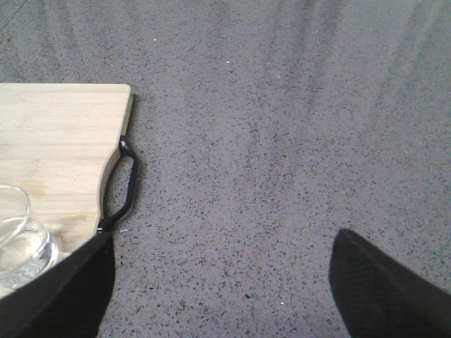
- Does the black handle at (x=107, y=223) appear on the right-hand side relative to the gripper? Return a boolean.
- false
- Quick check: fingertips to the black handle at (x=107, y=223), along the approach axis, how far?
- roughly 0.147 m
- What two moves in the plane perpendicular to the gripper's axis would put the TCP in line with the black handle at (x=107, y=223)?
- left 0.096 m, down 0.074 m
